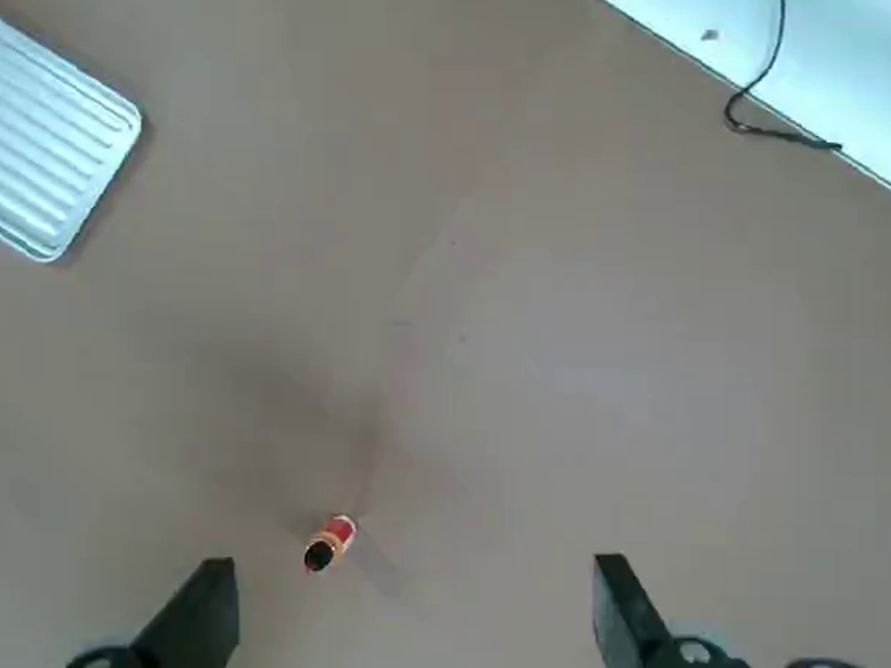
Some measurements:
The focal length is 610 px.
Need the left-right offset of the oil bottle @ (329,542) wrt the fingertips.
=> Left by 106 mm
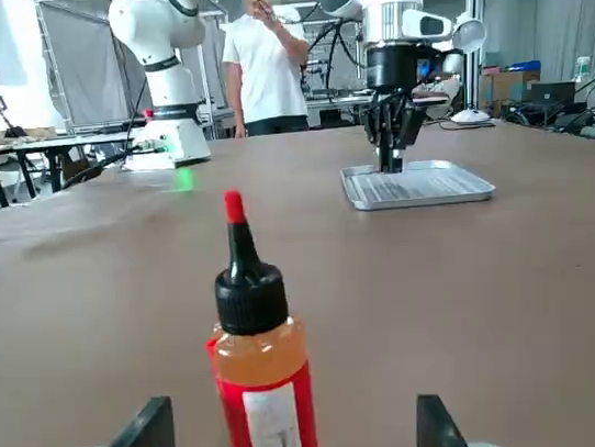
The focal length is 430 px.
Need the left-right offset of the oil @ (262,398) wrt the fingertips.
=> Left by 10 mm
